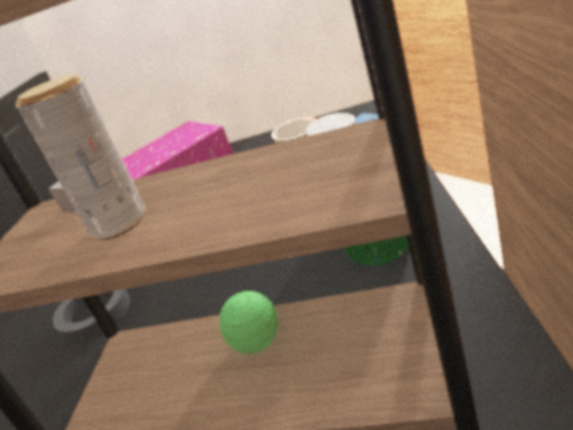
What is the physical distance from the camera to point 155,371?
0.56m

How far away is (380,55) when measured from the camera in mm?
256

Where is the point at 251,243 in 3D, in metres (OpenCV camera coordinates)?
(-0.025, 0.019, 0.342)

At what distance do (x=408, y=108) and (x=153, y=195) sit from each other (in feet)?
0.89

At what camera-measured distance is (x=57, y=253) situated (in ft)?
1.36

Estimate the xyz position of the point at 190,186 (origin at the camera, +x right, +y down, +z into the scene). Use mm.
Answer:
(-91, -28, 451)

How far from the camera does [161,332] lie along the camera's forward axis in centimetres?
61.0

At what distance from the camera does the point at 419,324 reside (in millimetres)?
511

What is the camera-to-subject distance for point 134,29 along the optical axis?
1177 millimetres

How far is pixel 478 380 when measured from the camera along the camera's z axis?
1.523 feet

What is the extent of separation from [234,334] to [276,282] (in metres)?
0.16

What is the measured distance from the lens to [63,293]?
0.38 meters

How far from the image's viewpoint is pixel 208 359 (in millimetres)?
552

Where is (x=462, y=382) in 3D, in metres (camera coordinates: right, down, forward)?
(0.131, 0.123, 0.390)
